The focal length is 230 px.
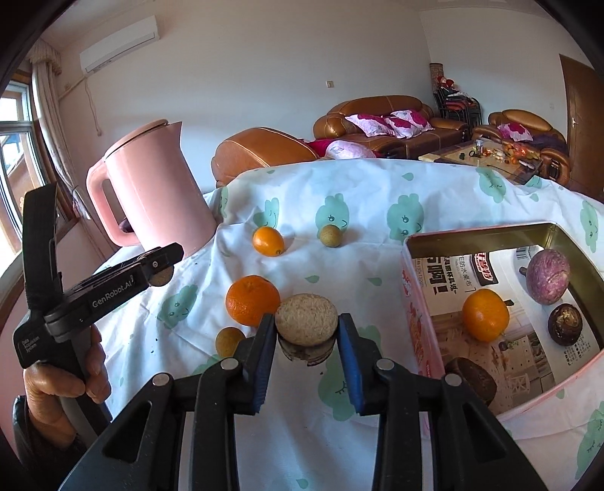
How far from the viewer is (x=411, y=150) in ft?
6.214

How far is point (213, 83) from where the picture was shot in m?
1.631

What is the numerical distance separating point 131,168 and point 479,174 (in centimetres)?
44.9

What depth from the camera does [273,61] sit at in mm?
1763

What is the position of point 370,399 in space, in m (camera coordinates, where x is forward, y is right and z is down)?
(0.063, 0.021, 0.045)

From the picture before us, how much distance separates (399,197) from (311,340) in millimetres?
208

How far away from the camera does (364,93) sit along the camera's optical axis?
7.901 feet

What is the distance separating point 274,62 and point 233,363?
273.9 centimetres

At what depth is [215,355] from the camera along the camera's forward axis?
180 mm

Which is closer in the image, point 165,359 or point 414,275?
point 414,275

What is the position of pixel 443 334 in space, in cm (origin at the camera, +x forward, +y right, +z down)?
(14.6, 10.5, 5.6)

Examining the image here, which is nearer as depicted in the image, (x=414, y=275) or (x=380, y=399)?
(x=380, y=399)

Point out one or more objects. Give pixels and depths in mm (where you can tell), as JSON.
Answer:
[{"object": "pink tin box", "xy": [419, 325], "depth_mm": 129}, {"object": "white cloth", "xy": [340, 196], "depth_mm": 286}, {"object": "brown cake", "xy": [472, 378]}, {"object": "dark brown fruit", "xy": [566, 323]}, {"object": "purple fruit", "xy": [547, 276]}]

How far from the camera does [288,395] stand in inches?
5.53

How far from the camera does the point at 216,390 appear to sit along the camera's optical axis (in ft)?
0.200

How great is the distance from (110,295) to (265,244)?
0.182 m

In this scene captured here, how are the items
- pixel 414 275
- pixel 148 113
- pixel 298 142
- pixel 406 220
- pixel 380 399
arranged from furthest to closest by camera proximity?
1. pixel 148 113
2. pixel 298 142
3. pixel 406 220
4. pixel 414 275
5. pixel 380 399

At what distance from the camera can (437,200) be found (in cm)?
22.2
